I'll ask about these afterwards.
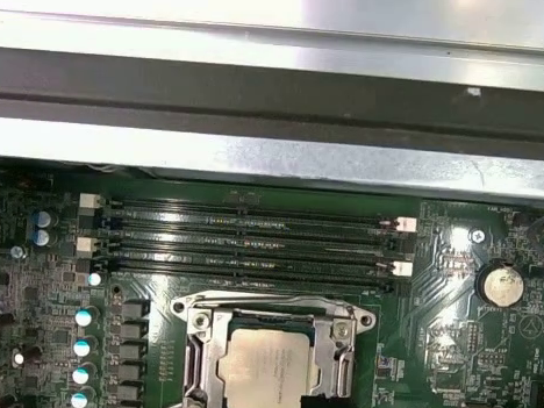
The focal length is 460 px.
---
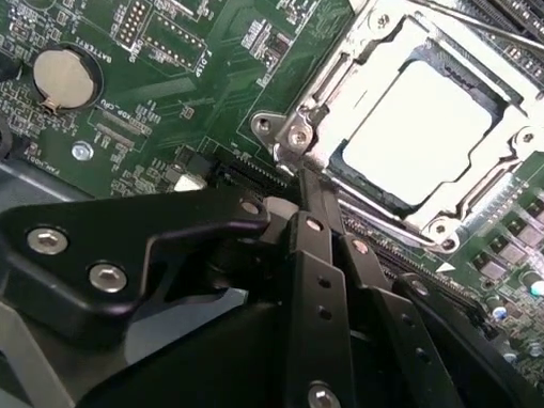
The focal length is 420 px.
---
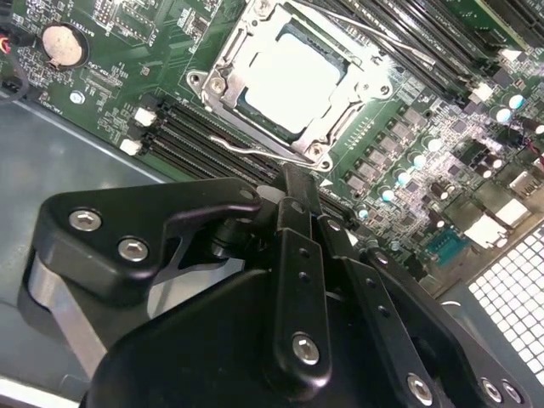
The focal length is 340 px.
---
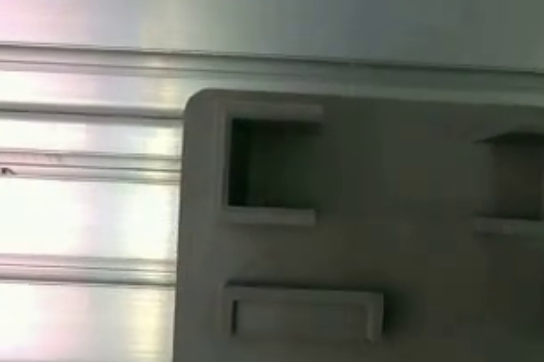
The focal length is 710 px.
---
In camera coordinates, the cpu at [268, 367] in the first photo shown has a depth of 229 mm.
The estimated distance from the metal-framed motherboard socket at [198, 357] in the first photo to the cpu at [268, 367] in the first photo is 36 mm.
